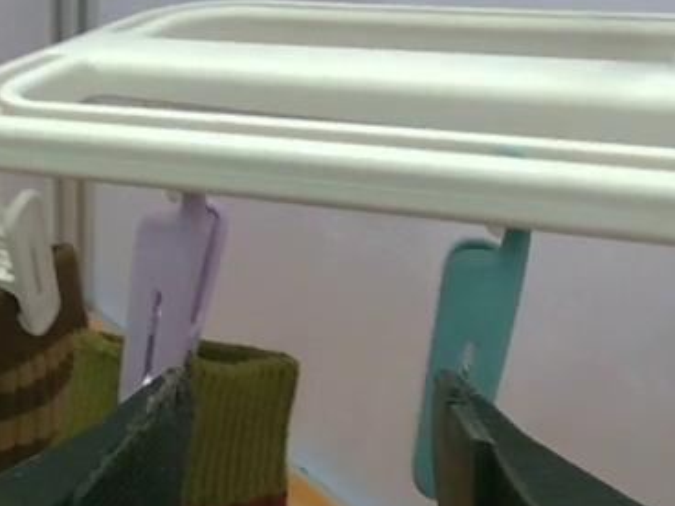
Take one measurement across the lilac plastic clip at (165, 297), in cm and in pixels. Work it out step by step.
Physical size ≈ 1.9 cm
Edges: (131, 293), (207, 302)
Size in pixels = √((207 - 131)² + (302 - 293)²) = 77 px
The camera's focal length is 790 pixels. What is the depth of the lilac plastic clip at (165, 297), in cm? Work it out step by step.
Distance from the camera = focal length · physical size / size in pixels = 790 · 1.9 / 77 = 19.5 cm
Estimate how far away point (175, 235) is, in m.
0.18
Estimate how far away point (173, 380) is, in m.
0.14
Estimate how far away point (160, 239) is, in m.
0.18
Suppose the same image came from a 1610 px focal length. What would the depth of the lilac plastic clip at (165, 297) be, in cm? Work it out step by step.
Distance from the camera = focal length · physical size / size in pixels = 1610 · 1.9 / 77 = 39.7 cm
